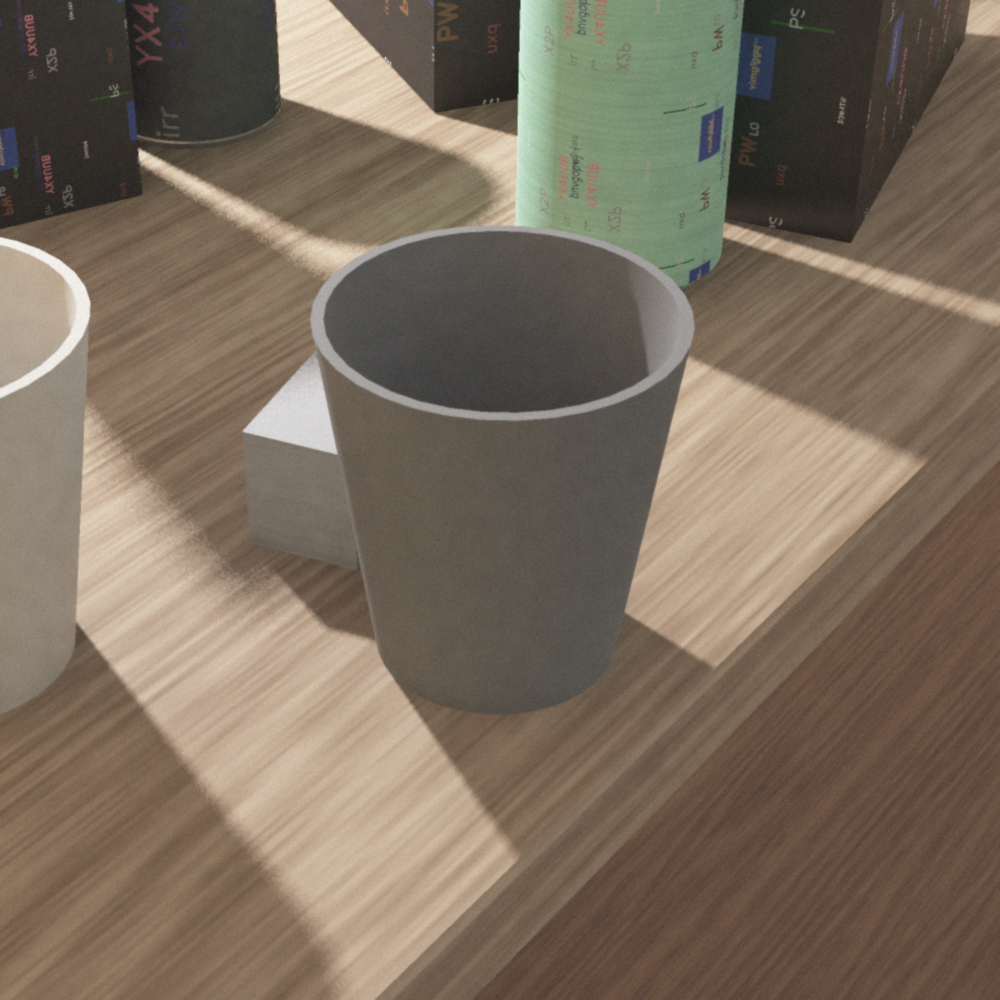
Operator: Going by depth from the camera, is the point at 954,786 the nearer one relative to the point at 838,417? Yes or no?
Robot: no
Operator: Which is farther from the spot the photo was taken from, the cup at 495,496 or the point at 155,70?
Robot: point at 155,70
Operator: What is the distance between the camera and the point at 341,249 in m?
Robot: 0.706
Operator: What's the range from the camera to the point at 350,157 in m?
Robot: 0.763
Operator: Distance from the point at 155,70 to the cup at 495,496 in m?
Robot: 0.347
